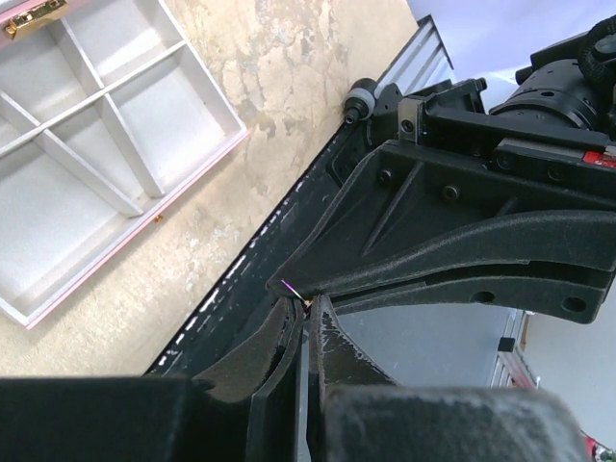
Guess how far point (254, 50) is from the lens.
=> Roughly 420 mm
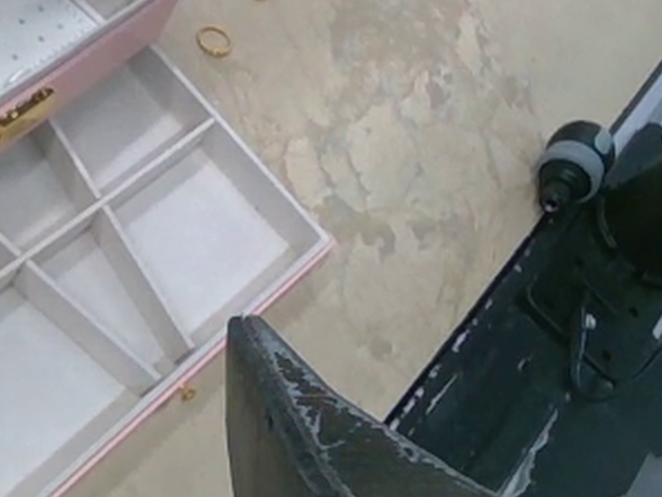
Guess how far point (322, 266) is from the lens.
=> Roughly 510 mm
